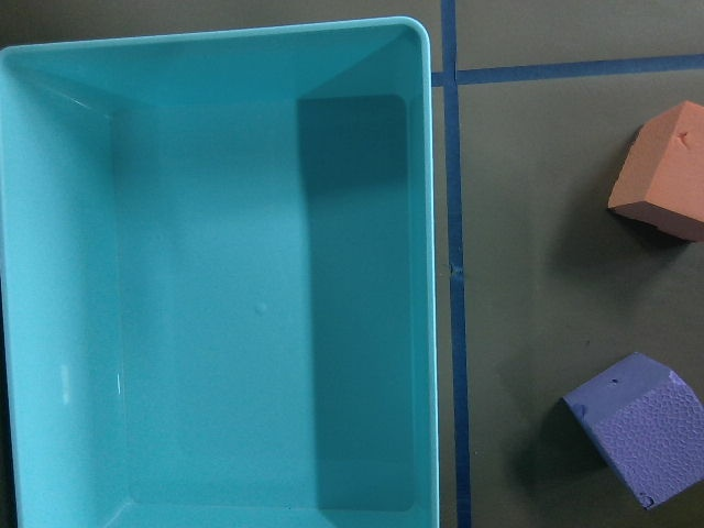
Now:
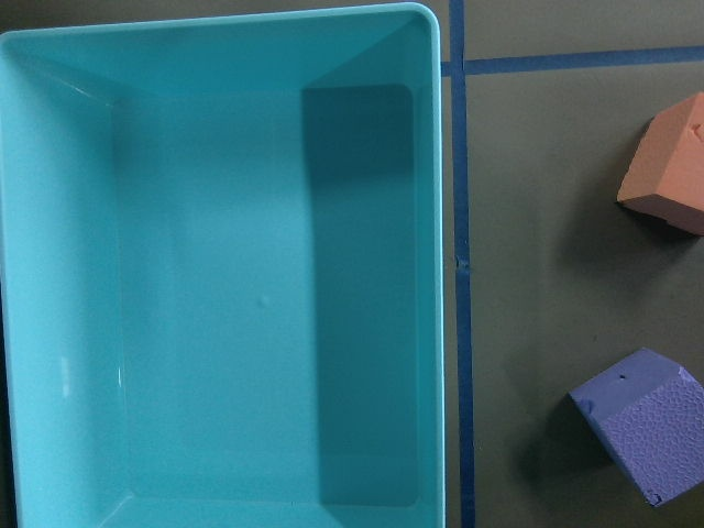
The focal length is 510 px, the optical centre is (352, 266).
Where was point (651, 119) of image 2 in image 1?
[640, 127]
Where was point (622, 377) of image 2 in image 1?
[614, 382]
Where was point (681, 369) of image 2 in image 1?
[671, 372]
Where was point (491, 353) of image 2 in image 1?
[485, 358]
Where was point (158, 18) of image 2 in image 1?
[156, 30]
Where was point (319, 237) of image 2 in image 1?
[315, 244]
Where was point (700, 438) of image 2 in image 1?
[691, 441]
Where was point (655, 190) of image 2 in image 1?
[644, 197]
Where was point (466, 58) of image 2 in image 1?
[458, 68]
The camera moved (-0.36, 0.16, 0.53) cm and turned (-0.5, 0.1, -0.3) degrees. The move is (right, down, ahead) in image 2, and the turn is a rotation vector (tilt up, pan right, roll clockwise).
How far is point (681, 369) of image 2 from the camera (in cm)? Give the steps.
Match in image 1: (671, 372)
Lens distortion: small
Corrected for the turn = (671, 372) rotated by (0.5, -0.1, 0.3) degrees = (669, 369)
Shift in x = 669 − 681 = -12 px
Pixels from centre = 669 − 352 = 317 px
Depth = (focal length × move right − pixels from centre × move ahead) ÷ shift = (510 × (-0.36) − 317 × 0.53) ÷ (-12) = (-183.6 − 168.01) ÷ (-12) = -351.61 ÷ (-12) = 29.3 cm
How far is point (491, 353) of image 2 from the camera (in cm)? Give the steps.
Match in image 1: (485, 358)
Lens distortion: small
Corrected for the turn = (485, 358) rotated by (0.5, -0.1, 0.3) degrees = (483, 354)
Shift in x = 483 − 491 = -8 px, too small to triangulate
Depth by eye ≈ 36.3 cm
